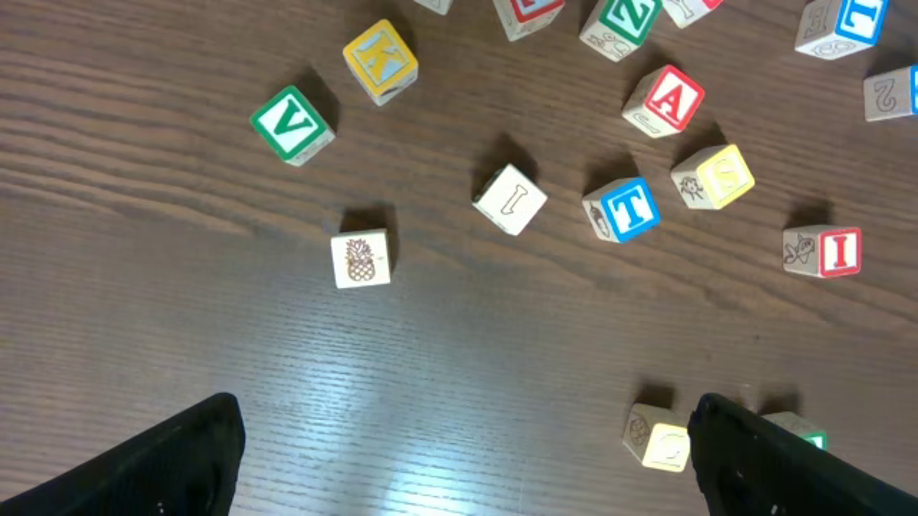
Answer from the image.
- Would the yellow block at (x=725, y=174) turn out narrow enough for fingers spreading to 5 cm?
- Yep.
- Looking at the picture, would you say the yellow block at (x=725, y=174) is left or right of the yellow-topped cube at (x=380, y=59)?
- Right.
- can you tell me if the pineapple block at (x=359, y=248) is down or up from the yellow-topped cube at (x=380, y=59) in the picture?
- Down.
